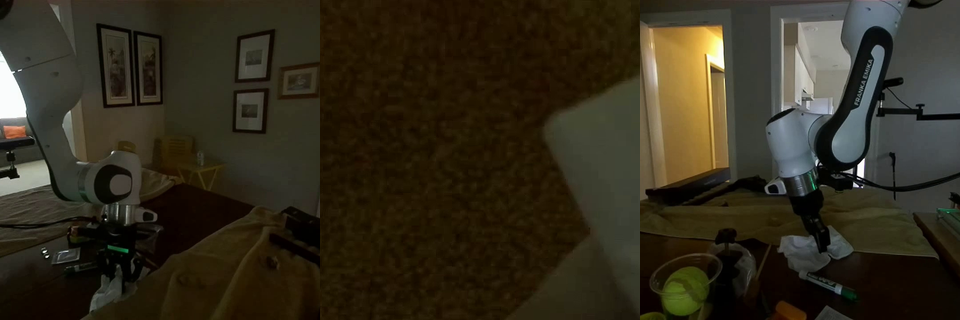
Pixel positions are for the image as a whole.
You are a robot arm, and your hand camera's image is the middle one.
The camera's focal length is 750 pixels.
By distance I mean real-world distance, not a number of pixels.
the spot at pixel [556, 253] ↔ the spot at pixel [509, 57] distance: 0.046 m.
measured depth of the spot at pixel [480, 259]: 0.172 m.
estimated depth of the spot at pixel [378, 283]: 0.176 m.
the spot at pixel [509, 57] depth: 0.172 m.
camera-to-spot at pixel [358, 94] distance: 0.180 m.
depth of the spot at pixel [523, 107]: 0.171 m.
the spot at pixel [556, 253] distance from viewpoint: 0.167 m.
